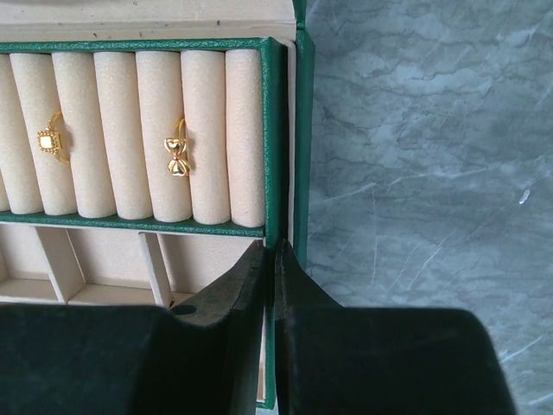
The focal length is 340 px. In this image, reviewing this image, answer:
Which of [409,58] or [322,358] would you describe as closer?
[322,358]

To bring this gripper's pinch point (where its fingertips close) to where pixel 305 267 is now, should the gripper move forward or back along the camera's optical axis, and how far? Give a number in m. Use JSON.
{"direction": "forward", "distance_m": 0.072}

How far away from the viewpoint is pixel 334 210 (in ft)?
0.683

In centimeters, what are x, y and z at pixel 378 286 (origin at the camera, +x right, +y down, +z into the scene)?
(6.2, 5.3, 22.2)

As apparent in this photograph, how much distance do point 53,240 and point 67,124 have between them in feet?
0.200

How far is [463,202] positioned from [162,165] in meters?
0.165

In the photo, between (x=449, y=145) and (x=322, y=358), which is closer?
(x=322, y=358)

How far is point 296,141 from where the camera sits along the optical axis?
0.142 meters

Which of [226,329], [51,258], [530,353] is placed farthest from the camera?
[530,353]

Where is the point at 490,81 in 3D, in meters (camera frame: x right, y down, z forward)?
(0.107, -0.064, 0.172)

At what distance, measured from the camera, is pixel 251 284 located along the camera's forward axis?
94mm

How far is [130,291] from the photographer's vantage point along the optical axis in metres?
0.168

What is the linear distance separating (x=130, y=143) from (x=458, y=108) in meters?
0.162

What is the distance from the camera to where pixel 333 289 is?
227 mm

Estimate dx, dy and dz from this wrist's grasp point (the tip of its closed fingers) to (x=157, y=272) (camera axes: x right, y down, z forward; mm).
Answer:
(-51, 12, 3)

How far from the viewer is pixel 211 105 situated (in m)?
0.118

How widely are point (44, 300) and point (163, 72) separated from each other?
12.6cm

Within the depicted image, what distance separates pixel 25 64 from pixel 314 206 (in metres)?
0.152

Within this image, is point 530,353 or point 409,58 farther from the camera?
point 530,353

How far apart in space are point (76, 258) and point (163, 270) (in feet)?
0.162

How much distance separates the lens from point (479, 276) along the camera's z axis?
209mm

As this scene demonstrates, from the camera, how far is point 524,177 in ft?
0.610

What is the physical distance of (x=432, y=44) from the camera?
6.72 inches

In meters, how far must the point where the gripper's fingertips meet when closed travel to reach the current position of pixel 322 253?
0.078

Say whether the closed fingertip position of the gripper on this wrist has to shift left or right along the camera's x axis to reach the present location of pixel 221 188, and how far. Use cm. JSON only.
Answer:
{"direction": "left", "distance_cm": 1.8}

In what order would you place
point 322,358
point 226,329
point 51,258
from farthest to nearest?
point 51,258, point 226,329, point 322,358

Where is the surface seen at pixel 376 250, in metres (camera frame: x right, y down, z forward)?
(0.059, 0.028, 0.213)
